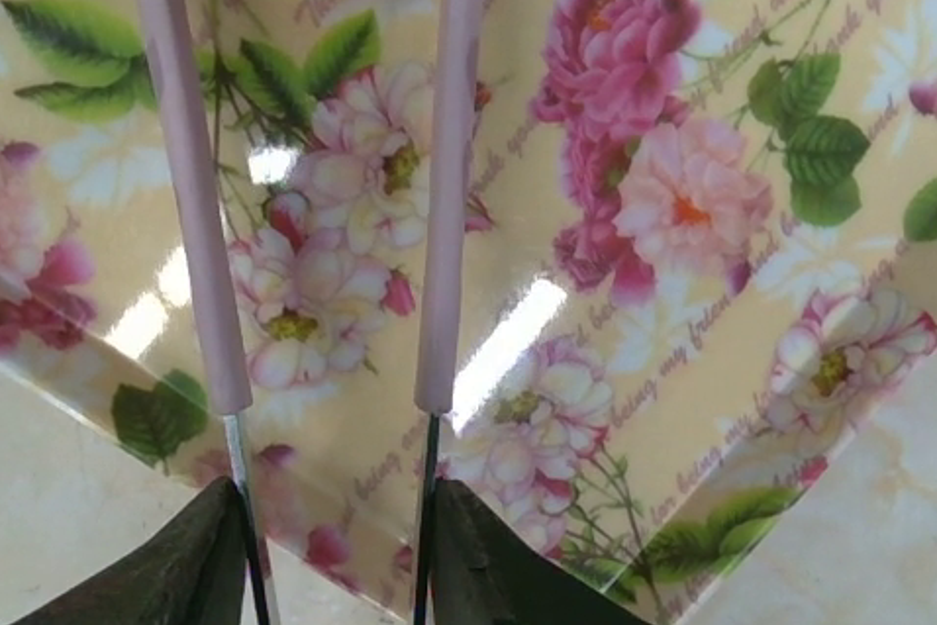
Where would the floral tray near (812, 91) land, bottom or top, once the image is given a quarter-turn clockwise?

bottom

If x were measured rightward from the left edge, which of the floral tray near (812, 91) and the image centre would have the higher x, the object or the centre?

the object

